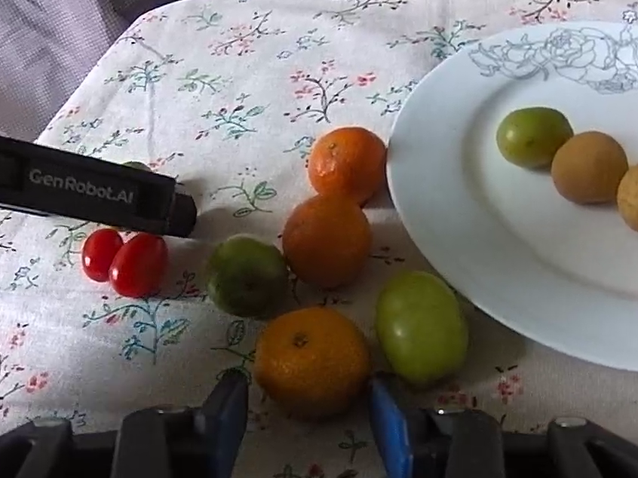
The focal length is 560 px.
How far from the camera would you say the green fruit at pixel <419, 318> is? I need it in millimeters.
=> Seen from the camera, the green fruit at pixel <419, 318> lies at a depth of 160 mm.
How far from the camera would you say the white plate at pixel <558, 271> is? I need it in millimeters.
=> Seen from the camera, the white plate at pixel <558, 271> lies at a depth of 173 mm.
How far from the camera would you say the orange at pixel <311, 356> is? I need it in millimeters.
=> Seen from the camera, the orange at pixel <311, 356> lies at a depth of 152 mm.
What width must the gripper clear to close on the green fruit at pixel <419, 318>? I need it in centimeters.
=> A gripper closing on the green fruit at pixel <419, 318> needs an opening of about 2.6 cm.
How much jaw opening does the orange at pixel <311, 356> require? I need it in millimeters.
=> The span of the orange at pixel <311, 356> from edge to edge is 33 mm.
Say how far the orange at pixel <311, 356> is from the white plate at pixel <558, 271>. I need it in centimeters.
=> The distance of the orange at pixel <311, 356> from the white plate at pixel <558, 271> is about 8.8 cm.
